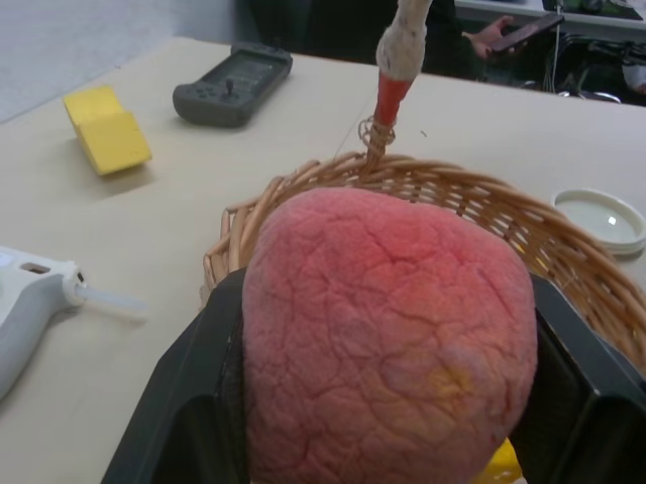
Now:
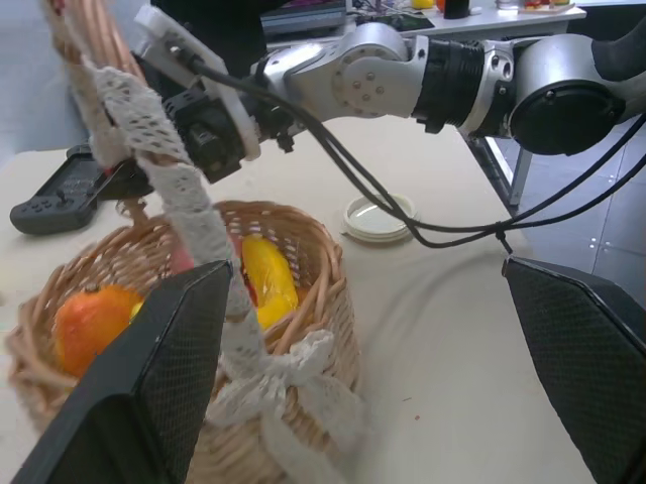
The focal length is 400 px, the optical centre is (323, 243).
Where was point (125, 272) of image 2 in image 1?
hidden
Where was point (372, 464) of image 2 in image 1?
out of view
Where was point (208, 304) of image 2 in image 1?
on the gripper
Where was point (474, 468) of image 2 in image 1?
out of view
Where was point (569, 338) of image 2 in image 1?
on the gripper
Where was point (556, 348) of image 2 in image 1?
on the gripper
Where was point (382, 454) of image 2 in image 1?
out of view
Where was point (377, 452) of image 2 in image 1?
out of view
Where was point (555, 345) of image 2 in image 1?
on the gripper
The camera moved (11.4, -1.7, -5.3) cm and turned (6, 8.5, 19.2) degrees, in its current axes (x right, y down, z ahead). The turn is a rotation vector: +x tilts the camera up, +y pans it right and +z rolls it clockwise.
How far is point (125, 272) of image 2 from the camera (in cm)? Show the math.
Same point in image 1: hidden, so can't triangulate
Depth by eye ~ 31.0 cm
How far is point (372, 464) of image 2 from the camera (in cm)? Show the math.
Same point in image 1: out of view, so can't triangulate
Depth by eye ~ 24.6 cm
